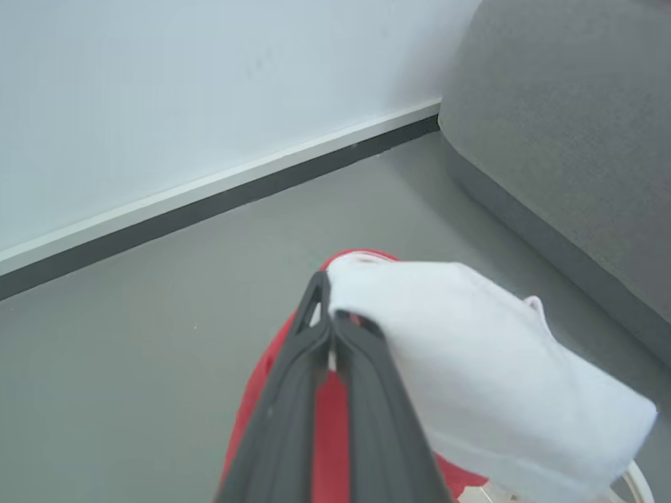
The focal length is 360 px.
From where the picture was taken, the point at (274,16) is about 0.403 m away.
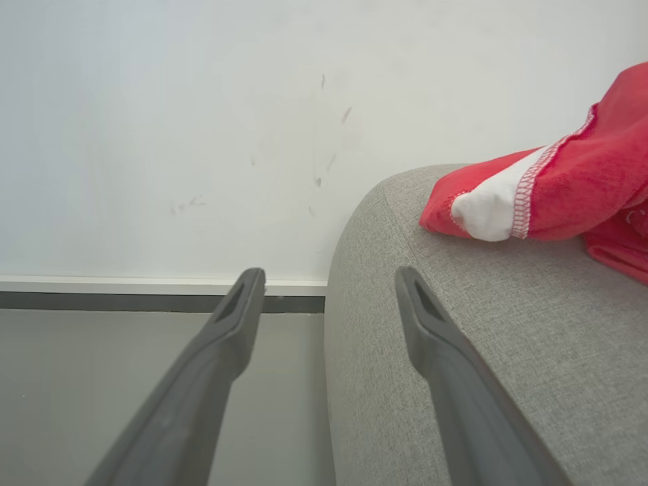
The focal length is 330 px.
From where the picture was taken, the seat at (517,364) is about 0.123 m away.
